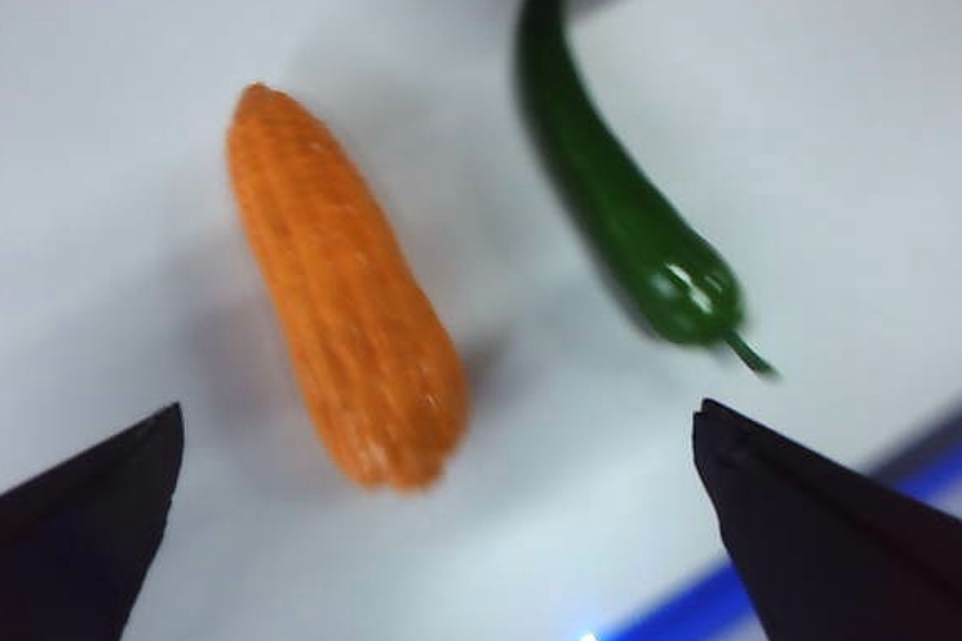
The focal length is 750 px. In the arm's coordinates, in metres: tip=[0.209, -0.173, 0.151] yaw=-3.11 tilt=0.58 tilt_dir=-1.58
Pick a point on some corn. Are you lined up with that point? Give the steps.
Corn: pixel (348, 308)
Where the gripper would land: (435, 434)
Offset right in the picture ≈ -0.023 m
Offset up in the picture ≈ 0.033 m
Picture right, in the arm's axes = (cos(yaw), sin(yaw)) = (cos(-3.11), sin(-3.11)) = (-1.000, -0.032)
Picture up, in the arm's axes = (-sin(yaw), cos(yaw)) = (0.032, -1.000)
Move = offset right × picture right + offset up × picture up = -0.023 × (-1.000, -0.032) + 0.033 × (0.032, -1.000) = (0.024, -0.032) m
Goal = tip + move = (0.209, -0.173) + (0.024, -0.032) = (0.233, -0.205) m
Distance to move = √(0.024² + (-0.032)²) = 0.040 m
Lined up (within 0.02 m)? 0.040 ≥ 0.02, so no
